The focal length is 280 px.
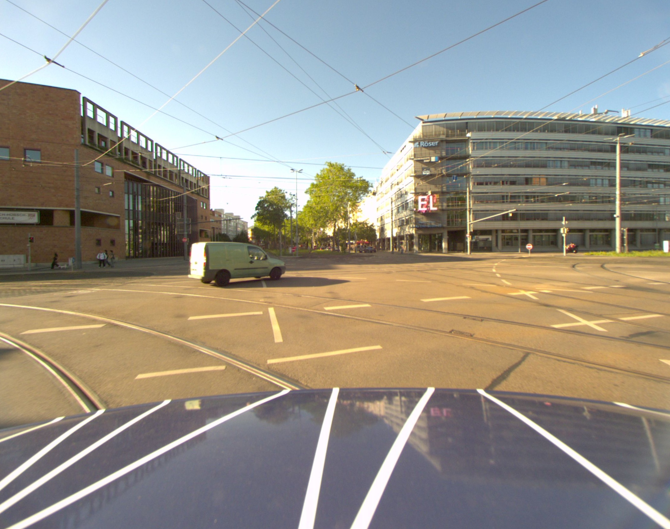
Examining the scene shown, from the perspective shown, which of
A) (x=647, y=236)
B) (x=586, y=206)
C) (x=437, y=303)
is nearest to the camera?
(x=437, y=303)

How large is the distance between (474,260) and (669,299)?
21.5 metres

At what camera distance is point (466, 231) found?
174 feet

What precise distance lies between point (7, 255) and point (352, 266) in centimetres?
3712

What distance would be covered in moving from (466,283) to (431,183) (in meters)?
45.3

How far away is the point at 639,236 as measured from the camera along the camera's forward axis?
5507 cm

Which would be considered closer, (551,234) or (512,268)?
(512,268)

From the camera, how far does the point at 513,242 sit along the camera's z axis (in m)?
52.1

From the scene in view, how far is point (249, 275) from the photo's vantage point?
12.1 m

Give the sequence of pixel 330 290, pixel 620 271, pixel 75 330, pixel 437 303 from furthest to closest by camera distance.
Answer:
pixel 620 271 > pixel 330 290 > pixel 437 303 > pixel 75 330

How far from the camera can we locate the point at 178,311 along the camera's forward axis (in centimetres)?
754

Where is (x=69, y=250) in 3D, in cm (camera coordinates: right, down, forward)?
(-3038, -167, 3226)

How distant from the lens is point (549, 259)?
26814 millimetres

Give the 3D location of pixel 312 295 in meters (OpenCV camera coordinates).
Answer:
(-0.75, 1.03, 9.63)

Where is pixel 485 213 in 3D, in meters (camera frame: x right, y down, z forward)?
(27.37, -9.27, 50.39)

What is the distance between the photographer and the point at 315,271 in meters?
18.3

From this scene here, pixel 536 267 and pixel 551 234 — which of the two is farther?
pixel 551 234

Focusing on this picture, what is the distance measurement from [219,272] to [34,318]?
504 centimetres

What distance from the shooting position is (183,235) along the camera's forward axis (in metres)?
50.7

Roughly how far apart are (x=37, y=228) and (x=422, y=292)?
42.3 metres

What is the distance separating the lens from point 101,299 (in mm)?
9617

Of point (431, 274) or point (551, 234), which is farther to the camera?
point (551, 234)

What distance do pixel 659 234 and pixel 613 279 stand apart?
7004 centimetres
